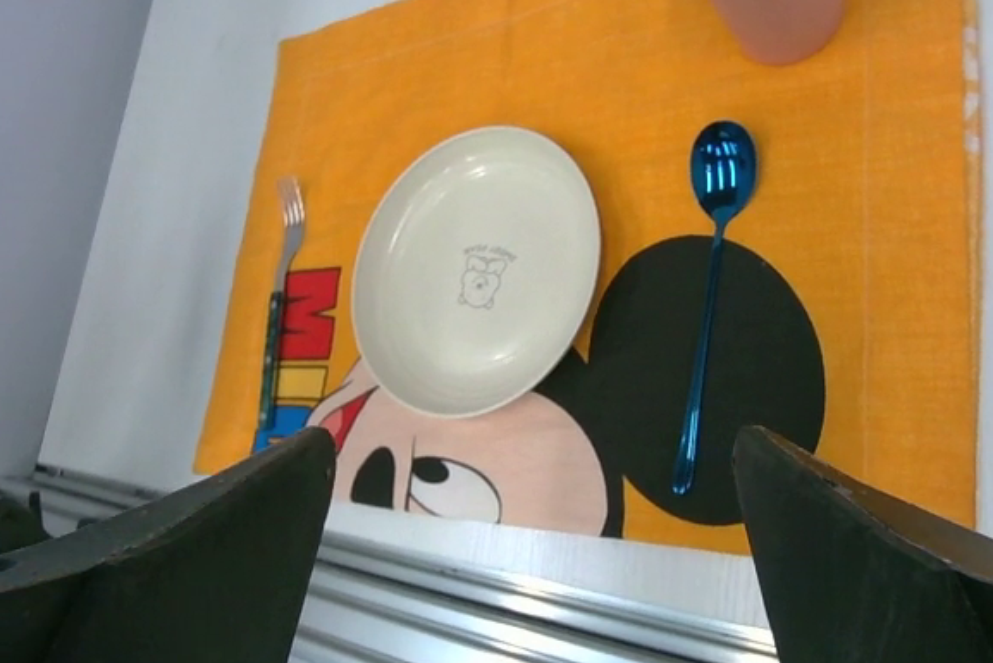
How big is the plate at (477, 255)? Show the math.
Actual size ≈ 19.7 cm
Edges: (420, 410), (531, 132)
Size in pixels = √((531 − 420)² + (410 − 132)²) = 299 px
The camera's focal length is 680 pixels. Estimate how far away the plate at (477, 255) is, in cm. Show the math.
Distance = focal length × actual size ÷ size in pixels = 680 × 19.7 ÷ 299 = 44.8 cm
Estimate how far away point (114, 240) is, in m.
0.73
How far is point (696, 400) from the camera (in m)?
0.37
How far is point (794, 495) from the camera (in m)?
0.12
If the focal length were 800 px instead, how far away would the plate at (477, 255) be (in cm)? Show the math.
Distance = focal length × actual size ÷ size in pixels = 800 × 19.7 ÷ 299 = 52.7 cm
